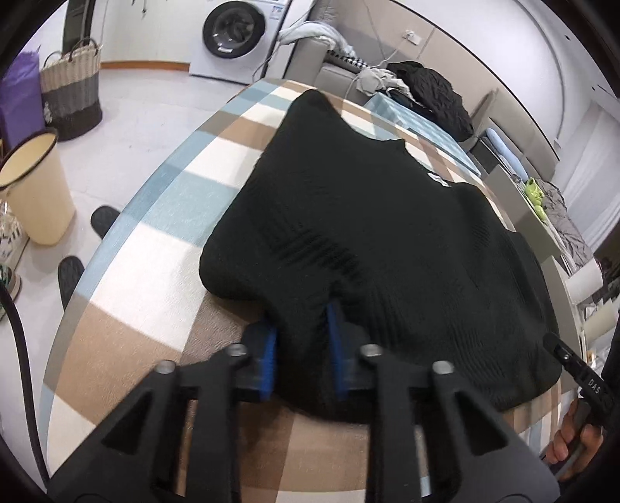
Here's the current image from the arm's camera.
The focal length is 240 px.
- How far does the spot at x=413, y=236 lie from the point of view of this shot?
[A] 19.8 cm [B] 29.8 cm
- A
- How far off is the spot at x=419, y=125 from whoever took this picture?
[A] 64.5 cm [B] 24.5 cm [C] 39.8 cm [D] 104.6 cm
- D
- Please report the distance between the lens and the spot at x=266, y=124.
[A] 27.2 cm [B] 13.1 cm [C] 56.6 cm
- A
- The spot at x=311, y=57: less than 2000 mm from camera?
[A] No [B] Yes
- B
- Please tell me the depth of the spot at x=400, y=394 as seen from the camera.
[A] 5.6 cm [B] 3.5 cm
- A
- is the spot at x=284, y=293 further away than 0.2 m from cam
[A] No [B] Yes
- A
